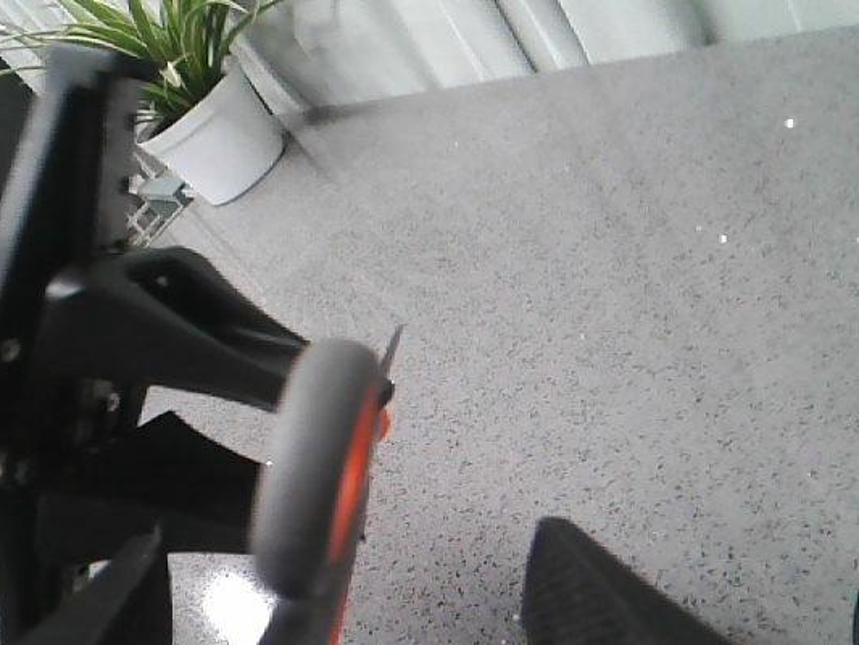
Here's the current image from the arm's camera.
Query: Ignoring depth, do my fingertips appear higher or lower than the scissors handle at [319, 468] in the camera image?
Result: lower
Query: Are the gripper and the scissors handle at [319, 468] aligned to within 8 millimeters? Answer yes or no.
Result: no
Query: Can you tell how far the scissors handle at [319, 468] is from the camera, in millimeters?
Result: 114 millimeters
